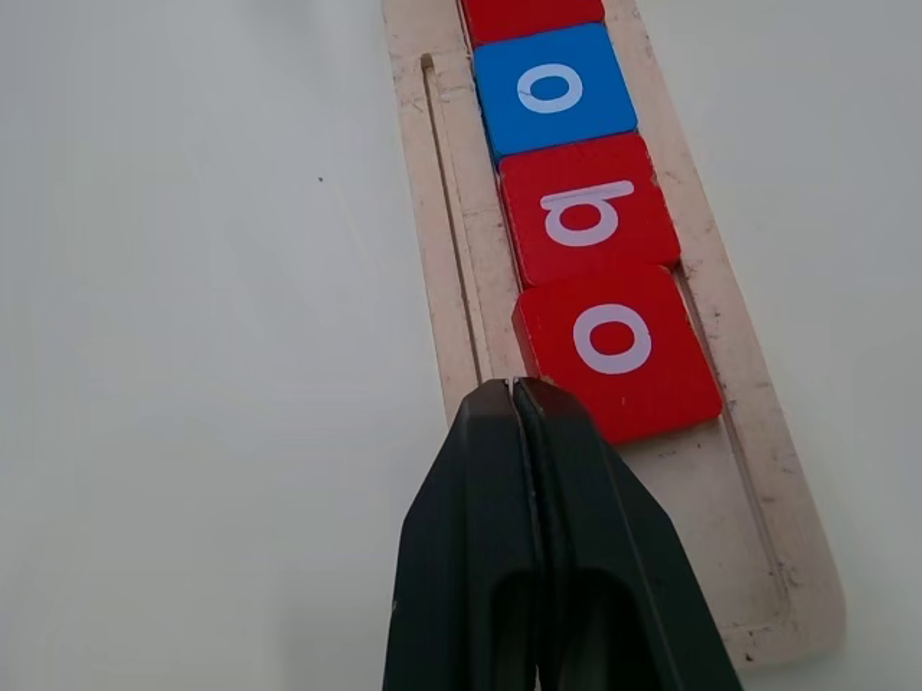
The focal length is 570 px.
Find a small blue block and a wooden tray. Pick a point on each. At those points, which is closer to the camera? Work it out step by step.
Small blue block: pixel (552, 87), depth: about 12.5 cm
Wooden tray: pixel (728, 481), depth: about 10.2 cm
Depths: 10.2 < 12.5
Closer to the camera: wooden tray
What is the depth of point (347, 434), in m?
0.124
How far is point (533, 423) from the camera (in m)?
0.075
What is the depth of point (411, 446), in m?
0.121
